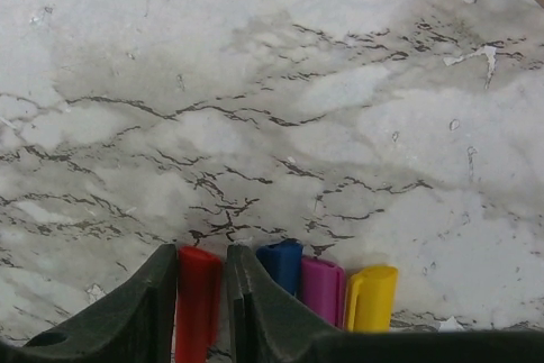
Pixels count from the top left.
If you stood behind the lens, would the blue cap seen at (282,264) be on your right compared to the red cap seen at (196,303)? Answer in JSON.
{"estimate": "yes"}

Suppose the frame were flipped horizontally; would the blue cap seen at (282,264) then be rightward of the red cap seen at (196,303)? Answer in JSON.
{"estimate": "no"}

